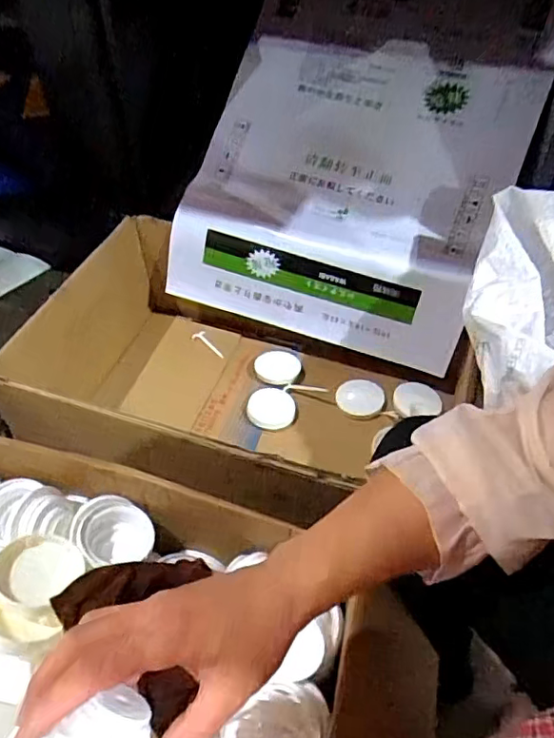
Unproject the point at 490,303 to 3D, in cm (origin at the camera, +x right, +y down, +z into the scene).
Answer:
(29.5, -9.0, 78.3)

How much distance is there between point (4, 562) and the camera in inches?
22.84

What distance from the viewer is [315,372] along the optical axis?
1183 mm

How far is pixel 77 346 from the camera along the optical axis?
46.16 inches

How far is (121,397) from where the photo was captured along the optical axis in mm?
1243

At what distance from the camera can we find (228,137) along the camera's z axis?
1.18 metres

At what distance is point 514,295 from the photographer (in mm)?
786

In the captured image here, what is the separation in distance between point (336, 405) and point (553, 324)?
409 millimetres

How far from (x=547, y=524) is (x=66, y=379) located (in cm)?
101.9

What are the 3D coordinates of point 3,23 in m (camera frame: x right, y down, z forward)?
(-0.491, -0.621, 1.018)

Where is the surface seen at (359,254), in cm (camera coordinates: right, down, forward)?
(15.3, -21.3, 105.1)

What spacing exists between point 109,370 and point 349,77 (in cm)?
79.2

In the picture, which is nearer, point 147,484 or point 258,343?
point 147,484

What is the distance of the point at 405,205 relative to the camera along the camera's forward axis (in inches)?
45.81

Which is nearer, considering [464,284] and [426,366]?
[464,284]

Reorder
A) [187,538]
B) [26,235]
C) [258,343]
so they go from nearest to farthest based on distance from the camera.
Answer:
[187,538] → [258,343] → [26,235]

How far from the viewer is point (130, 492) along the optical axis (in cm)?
65.3

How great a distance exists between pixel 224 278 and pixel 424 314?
0.39 meters

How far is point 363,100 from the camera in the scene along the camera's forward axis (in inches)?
44.69

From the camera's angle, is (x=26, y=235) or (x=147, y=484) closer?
(x=147, y=484)

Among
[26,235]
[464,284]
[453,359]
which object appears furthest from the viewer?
[26,235]

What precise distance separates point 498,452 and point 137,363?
0.96 metres

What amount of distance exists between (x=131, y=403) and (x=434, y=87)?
0.95 meters
